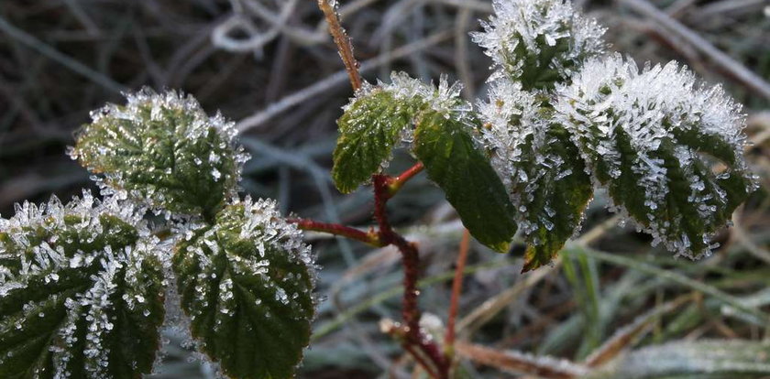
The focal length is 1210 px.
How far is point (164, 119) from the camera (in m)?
0.190
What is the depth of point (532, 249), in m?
0.173
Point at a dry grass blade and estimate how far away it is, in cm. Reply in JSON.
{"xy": [632, 332], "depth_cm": 27.5}
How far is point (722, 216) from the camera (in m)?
0.174
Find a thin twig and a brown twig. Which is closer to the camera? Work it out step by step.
Thin twig: pixel (335, 81), depth ~ 32.5 cm
Brown twig: pixel (456, 296), depth ~ 23.8 cm
Comparison: 23.8 < 32.5
Answer: brown twig
